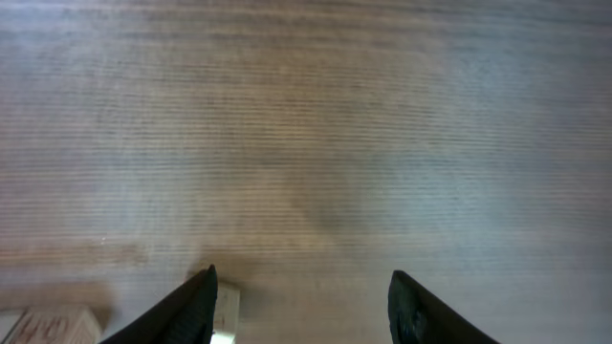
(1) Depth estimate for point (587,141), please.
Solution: Estimated at 14.2 centimeters.
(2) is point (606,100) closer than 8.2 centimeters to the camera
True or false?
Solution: false
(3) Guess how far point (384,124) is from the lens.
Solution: Approximately 12.8 centimeters.
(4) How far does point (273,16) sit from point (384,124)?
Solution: roughly 6.0 centimeters
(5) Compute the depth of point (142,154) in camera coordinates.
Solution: 12.4 centimeters or so.
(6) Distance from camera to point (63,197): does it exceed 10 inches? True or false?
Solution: false
